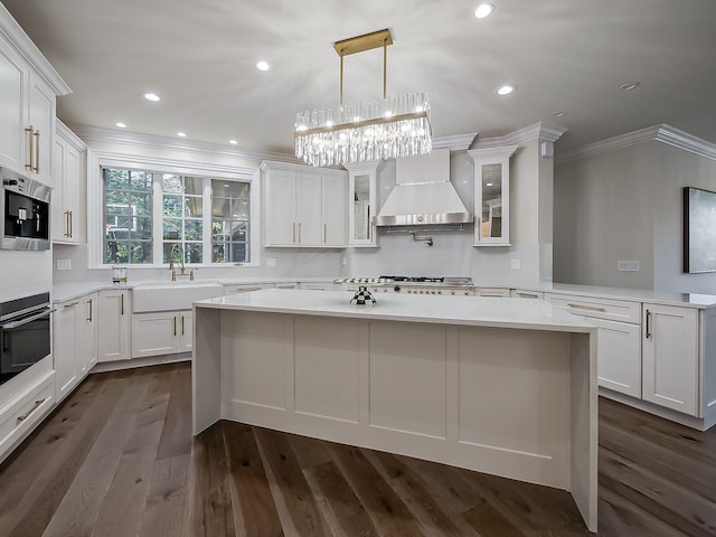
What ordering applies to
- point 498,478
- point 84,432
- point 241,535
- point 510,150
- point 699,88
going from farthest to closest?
point 510,150, point 699,88, point 84,432, point 498,478, point 241,535

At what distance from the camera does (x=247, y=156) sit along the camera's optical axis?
4430 millimetres

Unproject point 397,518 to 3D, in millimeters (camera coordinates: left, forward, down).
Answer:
(-175, 1470, 1099)

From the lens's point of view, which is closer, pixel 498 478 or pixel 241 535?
pixel 241 535

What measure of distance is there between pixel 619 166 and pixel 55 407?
239 inches

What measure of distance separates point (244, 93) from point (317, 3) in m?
1.29

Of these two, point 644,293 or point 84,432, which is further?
point 644,293

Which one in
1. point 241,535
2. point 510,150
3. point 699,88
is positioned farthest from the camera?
point 510,150

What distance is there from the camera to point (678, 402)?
7.57 ft

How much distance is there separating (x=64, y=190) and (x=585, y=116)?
5122 millimetres

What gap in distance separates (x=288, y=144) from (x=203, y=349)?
2.95 meters

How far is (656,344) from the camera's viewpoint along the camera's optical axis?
7.97 feet

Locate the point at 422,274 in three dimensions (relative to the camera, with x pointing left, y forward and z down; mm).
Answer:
(-837, 4352, 80)

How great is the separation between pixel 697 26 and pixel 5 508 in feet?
14.8

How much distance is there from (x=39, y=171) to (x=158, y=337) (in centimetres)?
193

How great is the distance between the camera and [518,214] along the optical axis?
390cm

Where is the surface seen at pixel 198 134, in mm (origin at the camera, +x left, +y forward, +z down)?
(1856, 3893, -1556)

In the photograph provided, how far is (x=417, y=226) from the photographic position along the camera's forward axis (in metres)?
4.31

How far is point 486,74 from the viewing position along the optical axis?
258 cm

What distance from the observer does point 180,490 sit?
1.65 meters

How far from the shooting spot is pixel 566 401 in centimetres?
165

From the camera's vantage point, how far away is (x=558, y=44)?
7.25 feet
